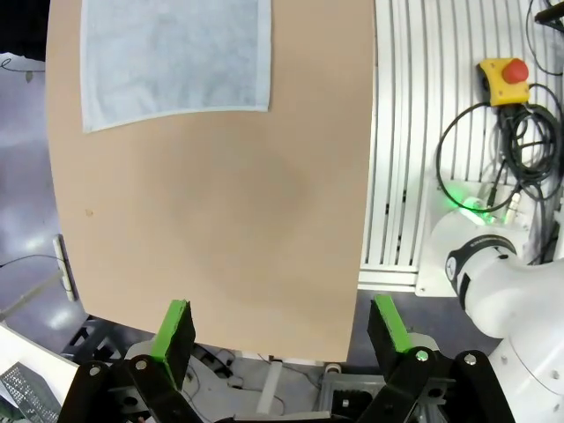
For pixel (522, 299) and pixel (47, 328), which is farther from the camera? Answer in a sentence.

It's pixel (47, 328).

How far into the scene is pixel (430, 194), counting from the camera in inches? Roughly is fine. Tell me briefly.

21 inches or so.

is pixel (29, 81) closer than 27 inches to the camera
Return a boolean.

False

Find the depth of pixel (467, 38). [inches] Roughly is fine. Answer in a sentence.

Pixel (467, 38) sits about 17 inches away.

